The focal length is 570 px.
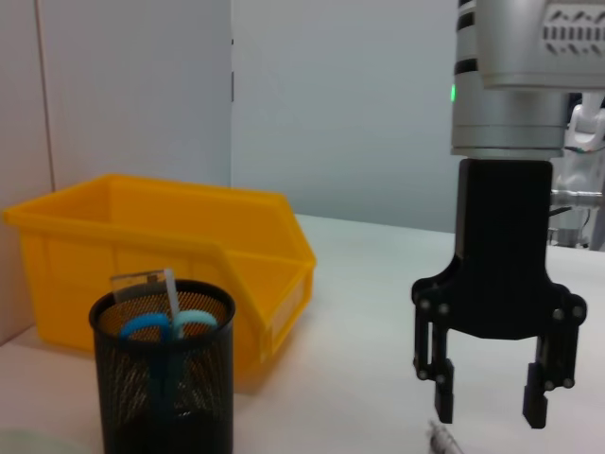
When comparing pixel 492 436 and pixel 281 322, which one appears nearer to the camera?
pixel 492 436

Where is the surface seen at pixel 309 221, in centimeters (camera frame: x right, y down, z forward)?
(2.0, -1.1, 84.3)

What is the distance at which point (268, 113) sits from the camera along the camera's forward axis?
2.881ft

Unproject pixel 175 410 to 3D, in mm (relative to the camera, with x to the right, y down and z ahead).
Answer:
(-68, 102, 327)

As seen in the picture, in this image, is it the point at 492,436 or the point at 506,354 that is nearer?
the point at 492,436

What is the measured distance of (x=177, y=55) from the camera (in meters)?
0.701

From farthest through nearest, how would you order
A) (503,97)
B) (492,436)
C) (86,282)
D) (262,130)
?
1. (262,130)
2. (86,282)
3. (492,436)
4. (503,97)

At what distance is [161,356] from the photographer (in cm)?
30.9

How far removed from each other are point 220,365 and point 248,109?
609 mm

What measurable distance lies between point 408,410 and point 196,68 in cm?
52.0

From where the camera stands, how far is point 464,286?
0.963 ft

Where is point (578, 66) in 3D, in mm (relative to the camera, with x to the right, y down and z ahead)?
(123, -71, 253)

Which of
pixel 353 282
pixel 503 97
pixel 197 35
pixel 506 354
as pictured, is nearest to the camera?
pixel 503 97

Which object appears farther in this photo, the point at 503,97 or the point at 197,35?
the point at 197,35

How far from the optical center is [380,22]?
2.649 ft

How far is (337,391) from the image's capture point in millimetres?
442

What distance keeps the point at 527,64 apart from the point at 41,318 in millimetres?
415

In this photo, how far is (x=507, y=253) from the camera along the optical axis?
0.939 feet

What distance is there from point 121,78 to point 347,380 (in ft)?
1.254

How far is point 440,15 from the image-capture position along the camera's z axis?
0.794m

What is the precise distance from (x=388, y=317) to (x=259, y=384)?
0.558 ft

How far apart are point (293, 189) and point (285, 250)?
0.390 metres

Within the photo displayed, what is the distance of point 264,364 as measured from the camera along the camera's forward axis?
0.474 metres
